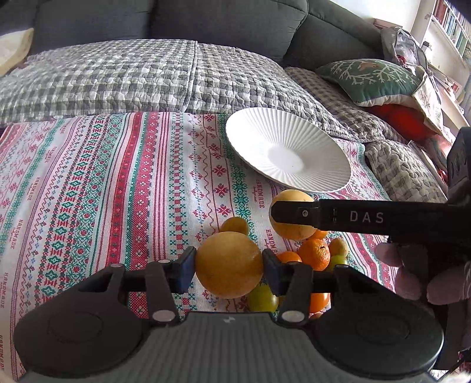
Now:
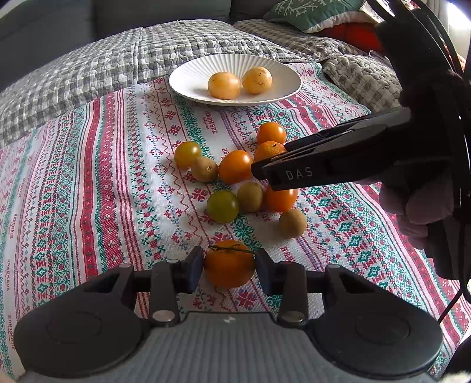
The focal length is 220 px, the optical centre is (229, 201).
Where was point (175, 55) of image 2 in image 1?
[231, 93]
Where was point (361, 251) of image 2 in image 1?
hidden
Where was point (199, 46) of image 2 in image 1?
[257, 92]
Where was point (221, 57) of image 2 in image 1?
[278, 114]
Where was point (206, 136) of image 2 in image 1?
[252, 208]
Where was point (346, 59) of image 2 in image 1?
[389, 147]
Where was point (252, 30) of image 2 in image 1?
[303, 82]
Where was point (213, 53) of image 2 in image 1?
[270, 105]
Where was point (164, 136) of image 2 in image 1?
[209, 194]
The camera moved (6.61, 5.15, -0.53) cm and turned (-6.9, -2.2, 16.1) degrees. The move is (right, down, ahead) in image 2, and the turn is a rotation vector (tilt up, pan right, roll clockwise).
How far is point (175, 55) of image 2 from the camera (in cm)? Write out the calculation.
Same point in image 1: (231, 93)
Lens distortion: too large to triangulate
Depth ≈ 36.7 cm
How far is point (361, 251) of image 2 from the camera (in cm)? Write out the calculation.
Same point in image 1: hidden, so can't triangulate
Depth ≈ 17.9 cm
